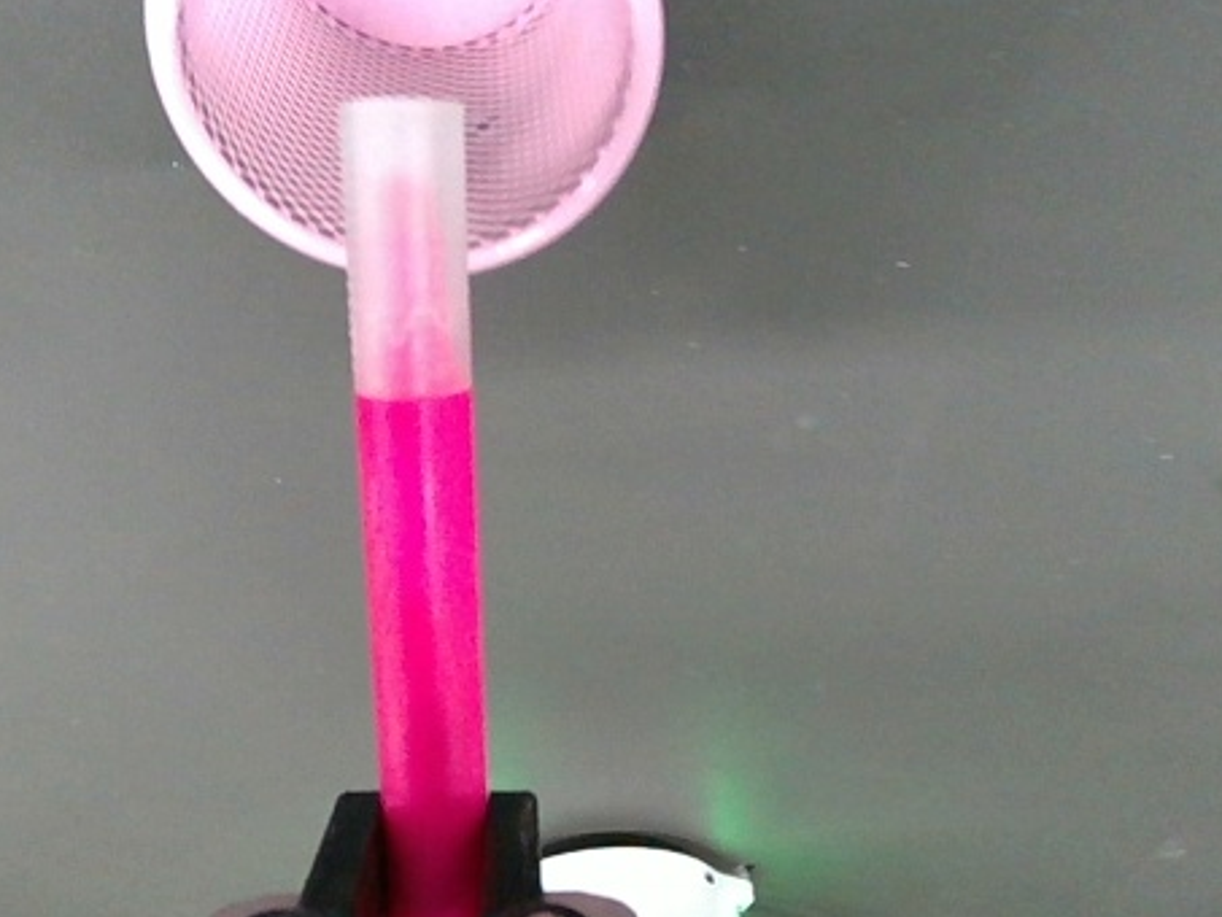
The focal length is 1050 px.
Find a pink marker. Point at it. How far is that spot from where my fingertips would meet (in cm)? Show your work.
Where the fingertips would meet: at (439, 897), depth ~ 16.4 cm
Pink marker: at (403, 146), depth ~ 12.2 cm
Forward = object depth - fingertip depth = 12.2 - 16.4 = -4.2 cm
Right of the fingertips ~ -0.2 cm
Down from the fingertips ~ -10.4 cm
Straight-line distance = sqrt(forward**2 + right**2 + down**2) = sqrt((-4.2)**2 + (-0.2)**2 + (-10.4)**2) = 11.2 cm
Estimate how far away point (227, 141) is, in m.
0.20
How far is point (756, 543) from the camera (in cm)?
43.4
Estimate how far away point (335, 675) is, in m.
0.50
